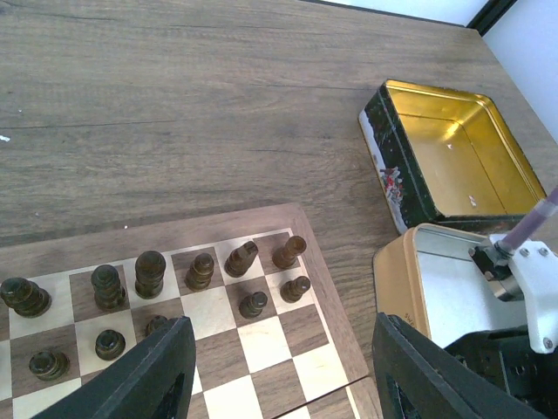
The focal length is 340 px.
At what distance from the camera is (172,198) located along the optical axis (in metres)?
0.282

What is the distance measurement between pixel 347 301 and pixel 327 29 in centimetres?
38.1

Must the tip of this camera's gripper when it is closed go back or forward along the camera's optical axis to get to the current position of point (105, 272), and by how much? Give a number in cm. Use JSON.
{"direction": "forward", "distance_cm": 7.8}

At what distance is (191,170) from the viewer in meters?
0.300

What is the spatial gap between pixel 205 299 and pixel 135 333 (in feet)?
0.152

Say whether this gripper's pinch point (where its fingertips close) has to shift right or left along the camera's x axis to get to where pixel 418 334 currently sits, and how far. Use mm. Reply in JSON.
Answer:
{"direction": "right", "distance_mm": 30}

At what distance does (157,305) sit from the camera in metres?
0.218

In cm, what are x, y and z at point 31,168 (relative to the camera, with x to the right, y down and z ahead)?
(-18.9, -3.3, 25.5)

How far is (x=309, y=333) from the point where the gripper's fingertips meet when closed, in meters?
0.157

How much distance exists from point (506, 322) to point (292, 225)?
0.807 feet

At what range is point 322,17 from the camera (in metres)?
0.487

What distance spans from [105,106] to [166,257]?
0.162m

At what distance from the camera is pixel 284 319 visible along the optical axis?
9.49 inches

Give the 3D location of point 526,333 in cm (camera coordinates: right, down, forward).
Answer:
(15.1, 7.5, 21.0)

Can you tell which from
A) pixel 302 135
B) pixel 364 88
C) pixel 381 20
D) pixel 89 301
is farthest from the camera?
pixel 381 20

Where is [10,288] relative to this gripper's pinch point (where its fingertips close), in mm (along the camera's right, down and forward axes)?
(-132, 2, 67)

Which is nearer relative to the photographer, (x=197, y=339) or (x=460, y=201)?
(x=197, y=339)

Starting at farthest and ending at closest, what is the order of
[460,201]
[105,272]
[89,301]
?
[460,201]
[89,301]
[105,272]

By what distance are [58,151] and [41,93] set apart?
0.061 m

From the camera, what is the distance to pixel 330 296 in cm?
26.2

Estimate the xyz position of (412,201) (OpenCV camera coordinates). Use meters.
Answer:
(0.125, -0.011, 0.326)

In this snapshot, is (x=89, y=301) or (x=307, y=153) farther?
(x=307, y=153)

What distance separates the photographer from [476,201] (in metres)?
0.406

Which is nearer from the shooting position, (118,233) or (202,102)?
(118,233)

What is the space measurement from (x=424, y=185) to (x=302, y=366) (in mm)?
191

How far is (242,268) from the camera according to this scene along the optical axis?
22.9cm

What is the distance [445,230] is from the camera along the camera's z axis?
29.3cm
